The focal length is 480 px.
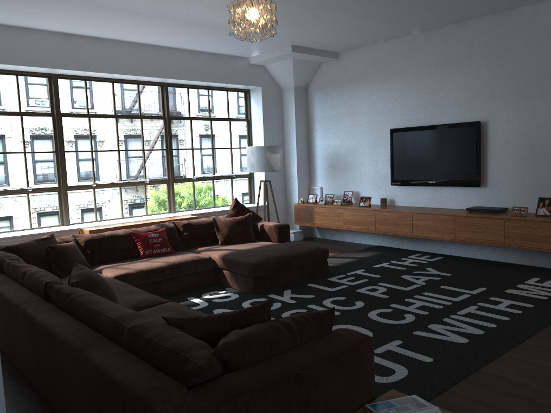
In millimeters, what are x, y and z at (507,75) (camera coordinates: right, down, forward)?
(2744, -1547, 5681)

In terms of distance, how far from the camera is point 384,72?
274 inches

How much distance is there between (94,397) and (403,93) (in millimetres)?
5869

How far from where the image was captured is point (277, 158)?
7312mm

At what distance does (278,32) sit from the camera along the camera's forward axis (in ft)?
20.2

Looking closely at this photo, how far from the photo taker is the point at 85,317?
8.48ft

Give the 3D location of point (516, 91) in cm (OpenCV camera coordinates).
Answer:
(282, -134, 563)

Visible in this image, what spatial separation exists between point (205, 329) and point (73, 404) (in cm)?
76

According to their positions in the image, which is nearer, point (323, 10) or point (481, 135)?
point (323, 10)

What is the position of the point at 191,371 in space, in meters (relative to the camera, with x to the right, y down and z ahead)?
(-0.31, 0.61, 1.76)

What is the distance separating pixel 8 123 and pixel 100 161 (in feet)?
3.87

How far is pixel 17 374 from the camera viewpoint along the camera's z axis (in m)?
3.25

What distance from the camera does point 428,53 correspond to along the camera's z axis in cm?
641

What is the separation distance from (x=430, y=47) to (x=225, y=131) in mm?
3348

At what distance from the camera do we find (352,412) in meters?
2.11

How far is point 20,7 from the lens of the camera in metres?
4.82

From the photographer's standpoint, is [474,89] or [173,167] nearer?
[474,89]

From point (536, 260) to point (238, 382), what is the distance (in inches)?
196

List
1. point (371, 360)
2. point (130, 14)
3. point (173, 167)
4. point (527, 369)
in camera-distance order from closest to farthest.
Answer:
point (371, 360), point (527, 369), point (130, 14), point (173, 167)

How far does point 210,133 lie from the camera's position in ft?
25.1

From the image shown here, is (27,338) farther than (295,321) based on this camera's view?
Yes

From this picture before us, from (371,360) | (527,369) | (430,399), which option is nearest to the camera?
(371,360)

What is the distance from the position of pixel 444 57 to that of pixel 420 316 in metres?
3.74
